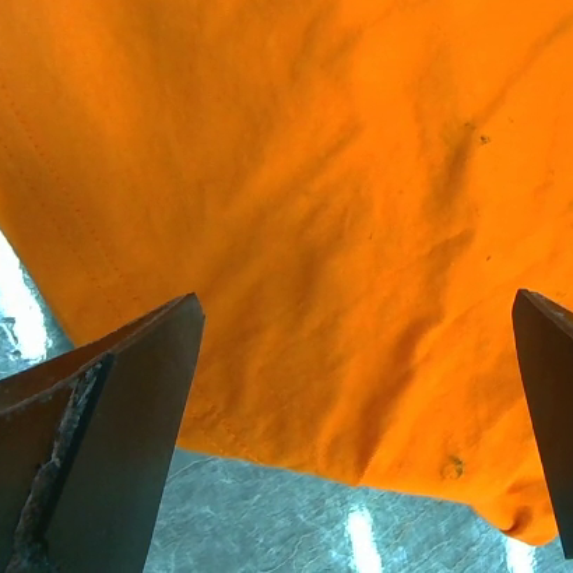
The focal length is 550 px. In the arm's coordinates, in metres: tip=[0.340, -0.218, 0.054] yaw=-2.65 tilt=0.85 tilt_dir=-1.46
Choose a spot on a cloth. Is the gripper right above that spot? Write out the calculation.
Cloth: at (348, 122)
Where the gripper would land: (310, 283)
Error right in the image ≈ 0.014 m
Error up in the image ≈ 0.054 m
Image right, in the arm's axes = (cos(yaw), sin(yaw)) = (cos(-2.65), sin(-2.65)) = (-0.882, -0.472)
Image up, in the arm's axes = (-sin(yaw), cos(yaw)) = (0.472, -0.882)
Move = error right · image right + error up · image up = 0.014 · (-0.882, -0.472) + 0.054 · (0.472, -0.882) = (0.013, -0.054) m
Target = tip + move = (0.340, -0.218) + (0.013, -0.054) = (0.353, -0.272) m
Length of the move = √(0.013² + (-0.054)²) = 0.056 m
Lined up (within 0.02 m)? 0.056 ≥ 0.02, so no
